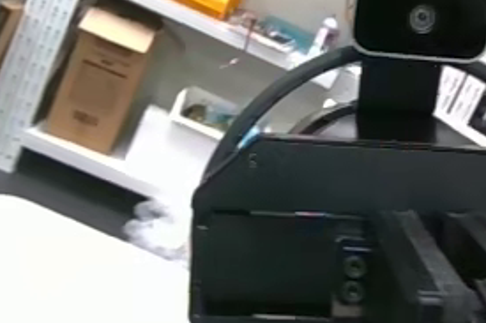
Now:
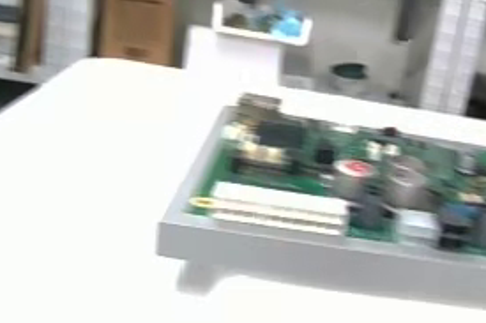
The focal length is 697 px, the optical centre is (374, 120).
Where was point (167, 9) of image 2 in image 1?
[129, 84]
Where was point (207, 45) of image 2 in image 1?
[158, 131]
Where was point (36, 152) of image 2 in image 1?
out of view
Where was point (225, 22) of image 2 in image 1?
[184, 111]
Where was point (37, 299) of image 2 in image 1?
out of view
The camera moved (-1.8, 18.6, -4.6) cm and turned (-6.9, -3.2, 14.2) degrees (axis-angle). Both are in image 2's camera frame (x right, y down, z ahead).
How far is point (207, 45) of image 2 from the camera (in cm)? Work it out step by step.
Match in image 1: (158, 131)
Lens distortion: small
Corrected for the turn = (158, 131) rotated by (6.9, 3.2, -14.2) degrees = (198, 95)
Shift in y = 95 - 45 = 50 px
Pixels from centre = 95 - 120 = -25 px
Depth = (focal length * move down - pixels from centre * move ahead) / shift = (697 * 18.6 - (-25) * (-4.6)) / 50 = (12964.2 - 115) / 50 = 12849.2 / 50 = 257.0 cm
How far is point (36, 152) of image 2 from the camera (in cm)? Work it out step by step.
Match in image 1: out of view, so can't triangulate
Depth ~ 65.7 cm
